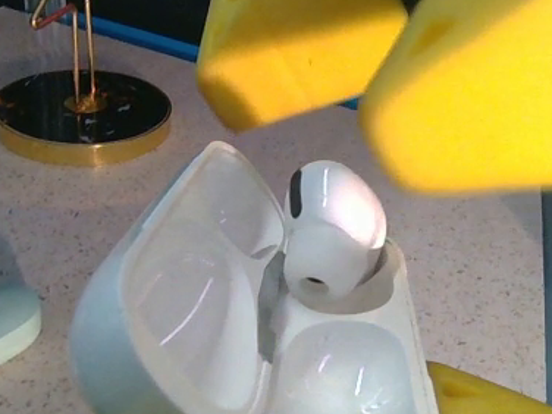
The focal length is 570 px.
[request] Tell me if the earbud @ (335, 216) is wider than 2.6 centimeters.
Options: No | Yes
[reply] No
